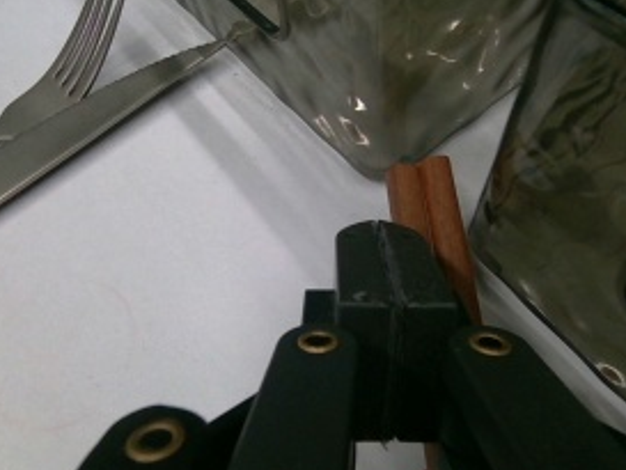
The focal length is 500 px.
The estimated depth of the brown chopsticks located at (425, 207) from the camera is 9cm.
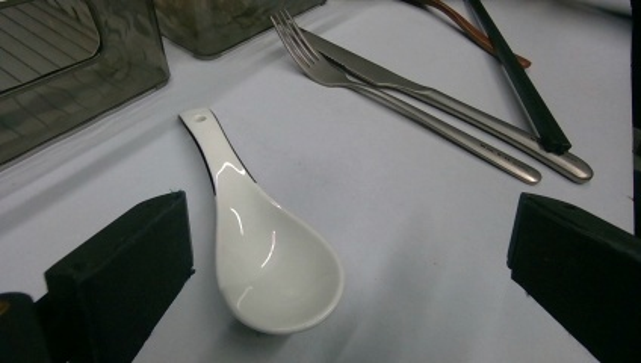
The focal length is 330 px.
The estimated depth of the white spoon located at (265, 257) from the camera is 13cm.
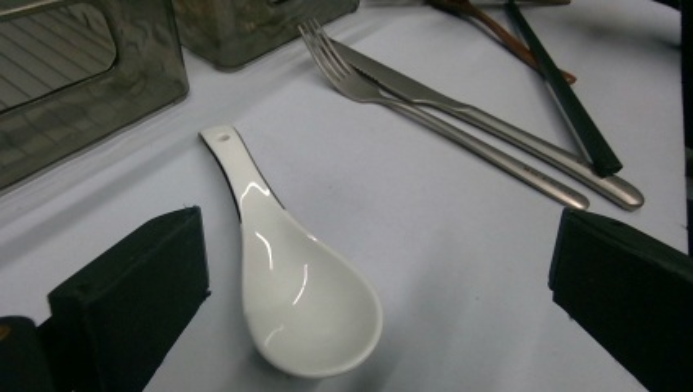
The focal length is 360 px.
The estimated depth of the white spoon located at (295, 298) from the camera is 12cm.
